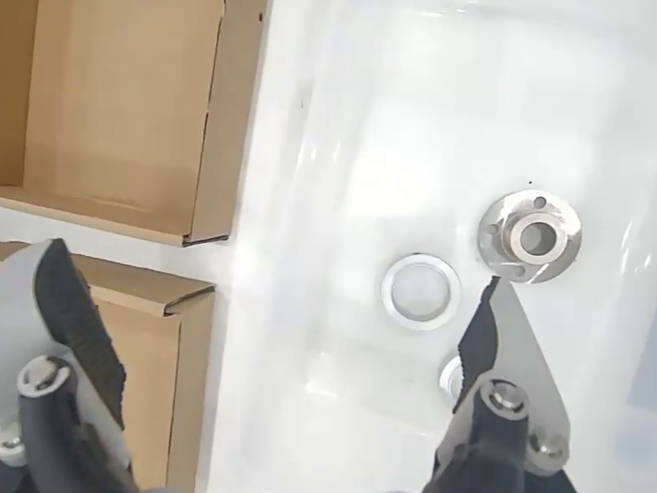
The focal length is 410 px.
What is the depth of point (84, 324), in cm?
10.1
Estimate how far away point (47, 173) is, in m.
0.346
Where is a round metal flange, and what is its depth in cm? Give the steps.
Location: (528, 235)
Opposite edges: (529, 190), (529, 282)
Size in the image = 282 - 190 = 92 px
True size ≈ 5.6 cm
Depth = focal length · true size / size in the image = 410 · 5.6 / 92 = 25.0 cm
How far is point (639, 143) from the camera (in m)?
0.226
